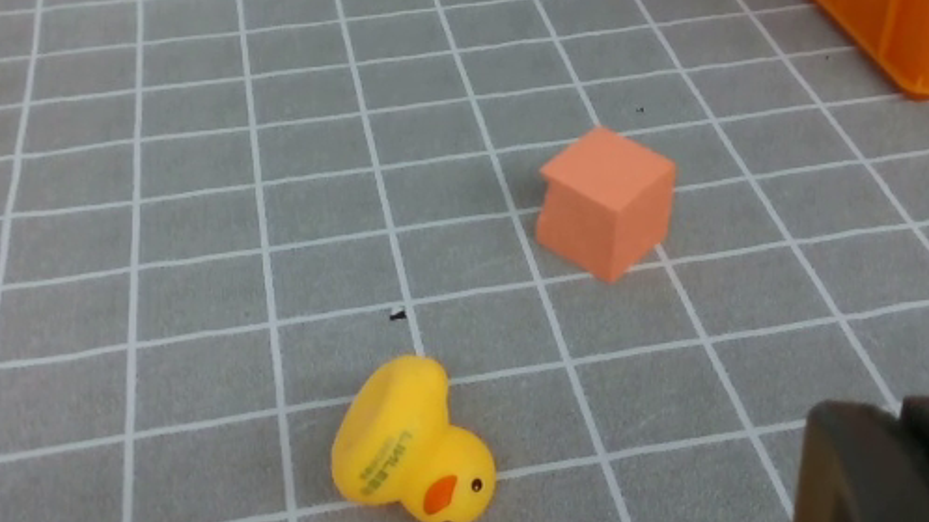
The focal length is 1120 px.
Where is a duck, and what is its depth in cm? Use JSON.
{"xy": [400, 450], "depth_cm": 32.0}
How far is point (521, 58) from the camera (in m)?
0.538
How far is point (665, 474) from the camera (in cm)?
35.6
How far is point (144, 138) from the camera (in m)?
0.496
